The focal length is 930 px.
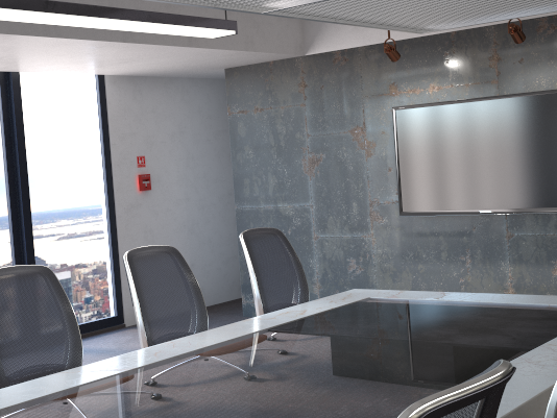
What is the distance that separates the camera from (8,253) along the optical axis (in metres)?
8.34

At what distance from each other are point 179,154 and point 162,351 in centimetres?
605

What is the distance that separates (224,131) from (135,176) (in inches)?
61.0

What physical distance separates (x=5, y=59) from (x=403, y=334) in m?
4.50

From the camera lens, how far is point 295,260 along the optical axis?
574 cm

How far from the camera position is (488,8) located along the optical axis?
16.8 ft

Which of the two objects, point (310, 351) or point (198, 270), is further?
point (198, 270)

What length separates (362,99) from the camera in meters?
8.42

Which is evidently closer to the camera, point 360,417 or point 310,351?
point 360,417

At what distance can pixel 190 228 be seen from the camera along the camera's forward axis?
33.3 ft

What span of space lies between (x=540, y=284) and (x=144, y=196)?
162 inches

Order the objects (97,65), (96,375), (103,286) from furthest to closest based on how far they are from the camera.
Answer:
1. (103,286)
2. (97,65)
3. (96,375)

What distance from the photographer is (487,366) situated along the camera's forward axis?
11.5ft

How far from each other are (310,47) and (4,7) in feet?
14.2

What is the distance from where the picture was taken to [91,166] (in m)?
9.07

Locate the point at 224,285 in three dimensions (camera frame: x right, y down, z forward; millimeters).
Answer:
(-617, 872, 10587)

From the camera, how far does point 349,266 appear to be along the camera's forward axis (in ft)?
28.4

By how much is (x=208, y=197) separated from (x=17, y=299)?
20.4 feet

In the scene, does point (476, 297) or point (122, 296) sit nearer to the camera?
point (476, 297)

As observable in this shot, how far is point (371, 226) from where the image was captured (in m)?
8.48

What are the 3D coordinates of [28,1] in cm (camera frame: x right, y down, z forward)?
(-134, -111, 489)

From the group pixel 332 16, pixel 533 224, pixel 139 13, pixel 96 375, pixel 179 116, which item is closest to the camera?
pixel 96 375

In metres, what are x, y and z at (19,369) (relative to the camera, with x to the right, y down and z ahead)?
(-1.17, 0.73, 4.14)
